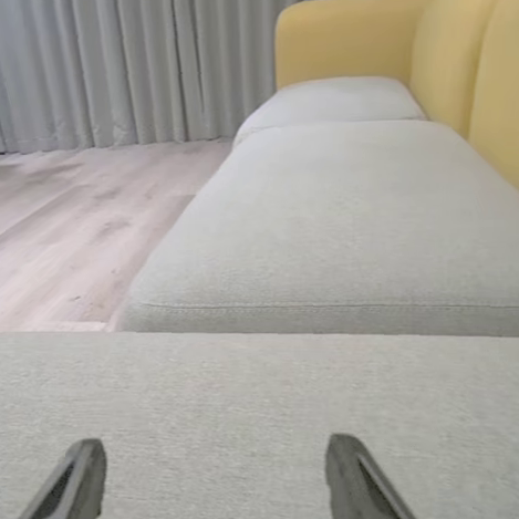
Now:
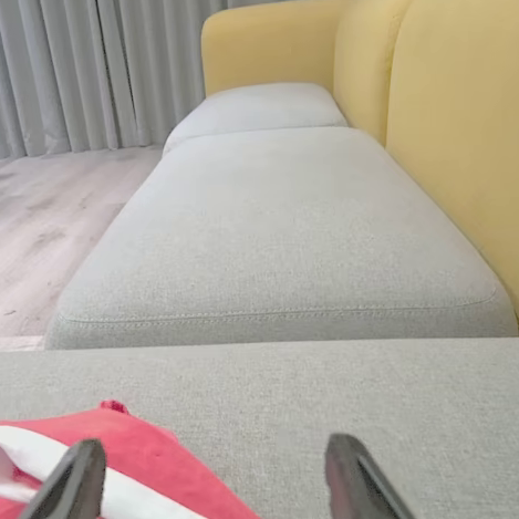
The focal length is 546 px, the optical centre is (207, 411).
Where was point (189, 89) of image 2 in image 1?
[259, 84]
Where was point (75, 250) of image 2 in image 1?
[140, 240]
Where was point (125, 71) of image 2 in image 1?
[196, 63]
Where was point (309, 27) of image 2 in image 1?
[387, 19]
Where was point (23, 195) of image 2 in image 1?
[90, 184]
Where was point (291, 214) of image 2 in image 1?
[374, 204]
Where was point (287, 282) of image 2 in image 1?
[371, 274]
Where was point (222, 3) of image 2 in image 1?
out of view
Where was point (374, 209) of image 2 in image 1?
[463, 203]
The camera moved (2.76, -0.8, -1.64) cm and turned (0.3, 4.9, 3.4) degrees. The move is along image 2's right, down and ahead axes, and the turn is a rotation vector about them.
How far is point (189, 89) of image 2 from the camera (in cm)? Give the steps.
Match in image 1: (259, 84)
Lens distortion: small
Without the rotation = (259, 84) rotated by (-0.3, -4.9, -3.4) degrees = (193, 88)
Parallax in x = 193 - 189 = 4 px, too small to triangulate
Estimated depth ≈ 332.1 cm
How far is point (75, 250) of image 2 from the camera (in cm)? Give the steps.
Match in image 1: (140, 240)
Lens distortion: small
Without the rotation = (140, 240) rotated by (-0.3, -4.9, -3.4) degrees = (82, 246)
Parallax in x = 82 - 75 = 7 px, too small to triangulate
Estimated depth ≈ 190.3 cm
